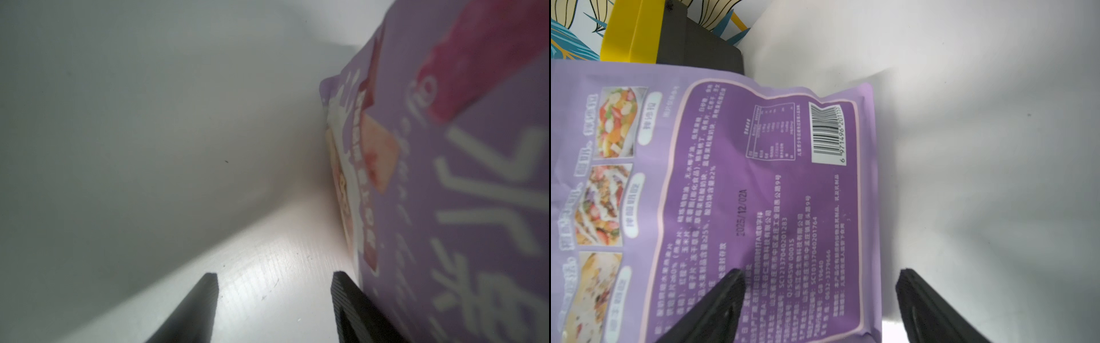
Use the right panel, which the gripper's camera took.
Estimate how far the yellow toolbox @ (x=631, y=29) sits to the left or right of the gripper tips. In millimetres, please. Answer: Left by 252 millimetres
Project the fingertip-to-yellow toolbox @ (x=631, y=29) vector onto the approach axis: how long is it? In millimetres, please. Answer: ~236 millimetres
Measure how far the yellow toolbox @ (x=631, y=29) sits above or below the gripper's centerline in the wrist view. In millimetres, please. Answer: Up by 127 millimetres
